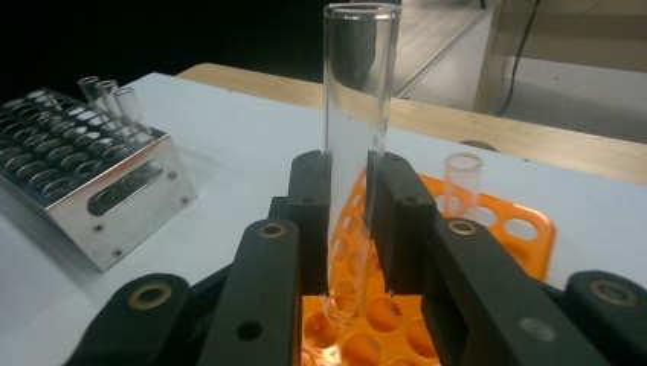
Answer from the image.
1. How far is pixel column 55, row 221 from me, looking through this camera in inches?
9.1 inches.
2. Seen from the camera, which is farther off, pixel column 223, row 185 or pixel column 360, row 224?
Pixel column 223, row 185.
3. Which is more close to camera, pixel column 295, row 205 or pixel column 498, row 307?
Pixel column 498, row 307.
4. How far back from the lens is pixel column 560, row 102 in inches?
63.2 inches.
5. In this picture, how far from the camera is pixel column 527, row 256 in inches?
7.2 inches.
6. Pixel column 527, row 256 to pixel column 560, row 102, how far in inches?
71.6 inches.
